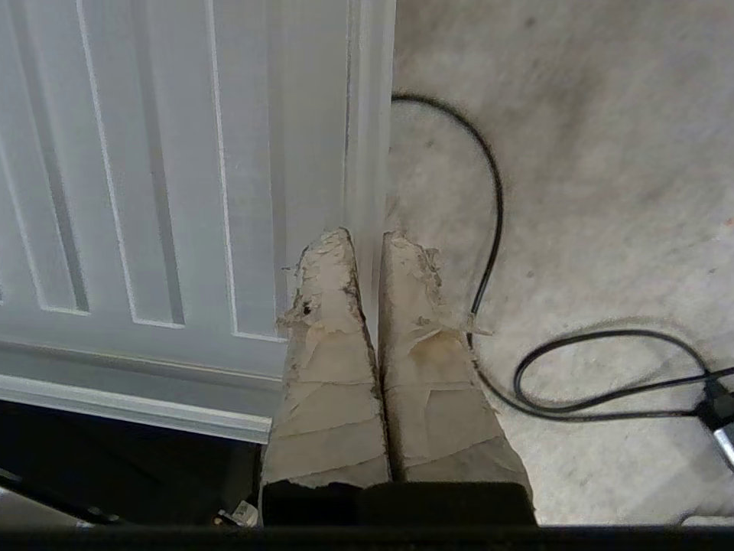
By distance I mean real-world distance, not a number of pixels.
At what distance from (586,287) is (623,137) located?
13.8 centimetres

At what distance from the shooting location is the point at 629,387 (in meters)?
0.54

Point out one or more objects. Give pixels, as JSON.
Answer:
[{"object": "black cable", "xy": [498, 222]}, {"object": "flat ribbed clear plastic lid", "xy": [100, 169]}]

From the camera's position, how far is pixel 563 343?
505mm

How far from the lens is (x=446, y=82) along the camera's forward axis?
0.41 m

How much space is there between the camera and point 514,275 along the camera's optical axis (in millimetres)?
476

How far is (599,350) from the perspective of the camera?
20.21 inches

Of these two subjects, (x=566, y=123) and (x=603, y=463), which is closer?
(x=566, y=123)

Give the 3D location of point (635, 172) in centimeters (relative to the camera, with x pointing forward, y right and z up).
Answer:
(44.4, 23.0, 8.8)

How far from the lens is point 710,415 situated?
21.07 inches

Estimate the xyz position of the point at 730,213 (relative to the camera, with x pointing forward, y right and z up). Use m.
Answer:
(0.467, 0.323, 0.056)

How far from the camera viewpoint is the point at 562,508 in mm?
605

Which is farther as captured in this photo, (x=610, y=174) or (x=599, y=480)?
(x=599, y=480)

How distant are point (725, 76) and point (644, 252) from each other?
0.500 feet

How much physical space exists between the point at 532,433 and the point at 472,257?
22.3 cm

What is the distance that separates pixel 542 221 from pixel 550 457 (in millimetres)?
280

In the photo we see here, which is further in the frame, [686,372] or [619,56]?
[686,372]

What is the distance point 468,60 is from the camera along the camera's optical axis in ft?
1.31
